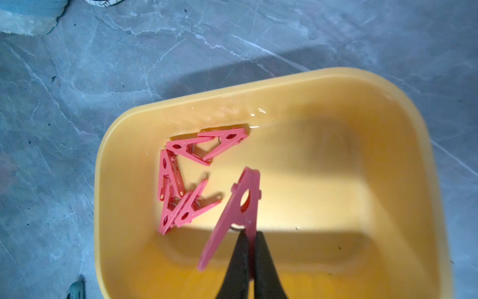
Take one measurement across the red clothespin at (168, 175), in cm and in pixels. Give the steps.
Real size ≈ 2.4 cm
Edge pixels: (159, 175), (180, 175)
Size in the image = 180 - 159 = 21 px
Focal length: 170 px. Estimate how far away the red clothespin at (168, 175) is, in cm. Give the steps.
Distance = focal length · real size / size in the image = 170 · 2.4 / 21 = 19.4 cm
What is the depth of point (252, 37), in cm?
19.0
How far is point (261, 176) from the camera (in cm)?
17.4
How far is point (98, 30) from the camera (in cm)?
25.1
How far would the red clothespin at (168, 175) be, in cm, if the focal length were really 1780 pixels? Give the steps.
Distance = focal length · real size / size in the image = 1780 · 2.4 / 21 = 203.4 cm
